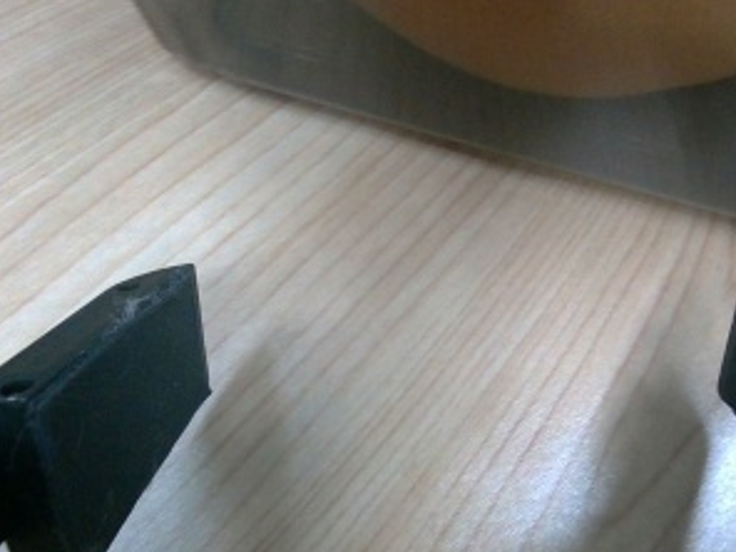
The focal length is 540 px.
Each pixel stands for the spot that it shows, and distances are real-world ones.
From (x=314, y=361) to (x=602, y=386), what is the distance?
0.056 m

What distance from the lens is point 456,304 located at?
0.359 ft

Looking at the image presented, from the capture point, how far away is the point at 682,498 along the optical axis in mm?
91

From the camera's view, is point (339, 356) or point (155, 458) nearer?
point (155, 458)

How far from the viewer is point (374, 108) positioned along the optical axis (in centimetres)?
12.4

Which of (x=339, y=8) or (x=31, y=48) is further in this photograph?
(x=31, y=48)

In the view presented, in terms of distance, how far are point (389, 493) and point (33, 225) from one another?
9.5 centimetres

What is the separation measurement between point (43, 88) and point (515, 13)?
0.387 feet

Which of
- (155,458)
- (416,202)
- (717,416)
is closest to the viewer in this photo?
(155,458)

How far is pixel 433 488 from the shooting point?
0.095 m

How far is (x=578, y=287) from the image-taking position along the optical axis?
110mm

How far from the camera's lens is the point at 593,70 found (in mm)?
94

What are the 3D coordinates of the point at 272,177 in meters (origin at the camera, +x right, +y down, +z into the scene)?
(-0.022, -0.022, 0.126)

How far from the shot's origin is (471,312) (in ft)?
0.356

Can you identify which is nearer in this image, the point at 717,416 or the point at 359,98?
the point at 717,416

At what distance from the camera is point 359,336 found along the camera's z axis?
0.108m

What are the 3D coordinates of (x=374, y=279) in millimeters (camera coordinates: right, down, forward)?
(2, 1, 113)

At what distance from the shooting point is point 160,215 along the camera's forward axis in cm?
12.2

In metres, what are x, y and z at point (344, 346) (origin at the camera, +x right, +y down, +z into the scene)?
(-0.004, 0.014, 0.107)

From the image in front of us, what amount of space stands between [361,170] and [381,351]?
0.044 metres

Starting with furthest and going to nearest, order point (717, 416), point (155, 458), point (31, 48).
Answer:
1. point (31, 48)
2. point (717, 416)
3. point (155, 458)

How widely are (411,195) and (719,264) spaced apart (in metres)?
0.069
